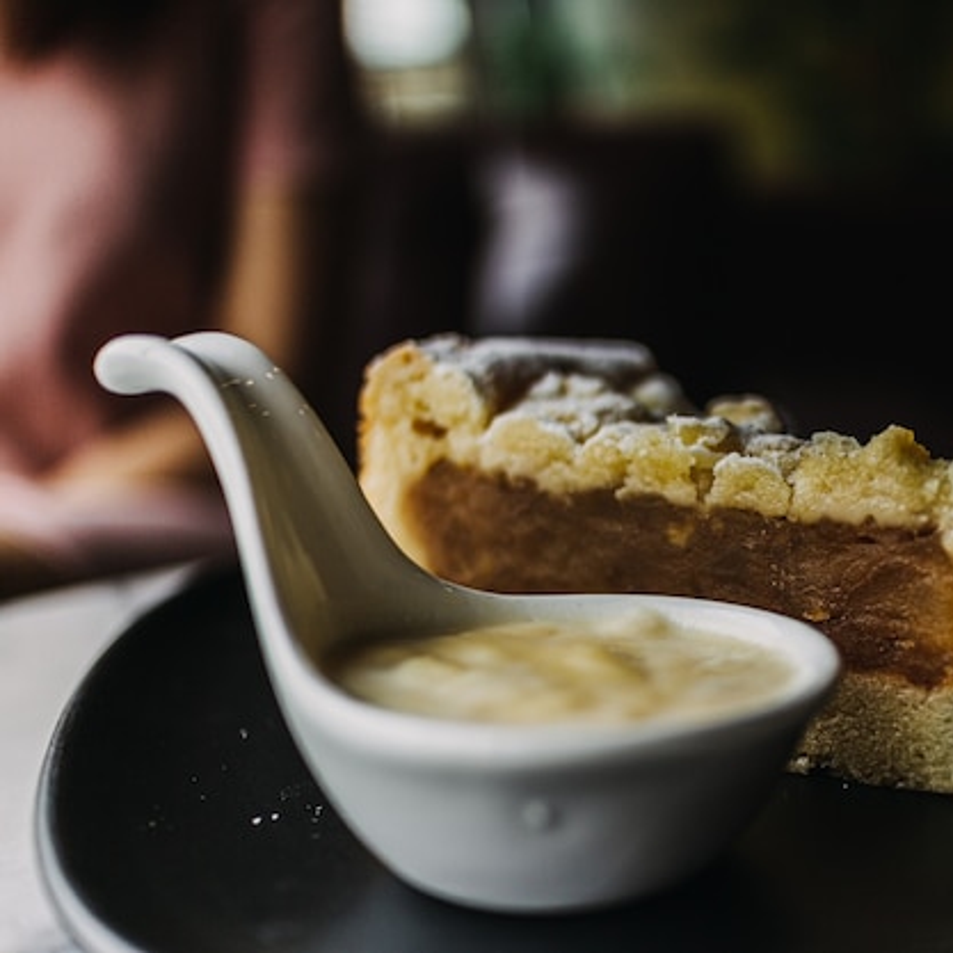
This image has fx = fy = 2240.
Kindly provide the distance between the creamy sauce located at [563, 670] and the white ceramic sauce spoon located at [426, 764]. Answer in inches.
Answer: 1.3 inches
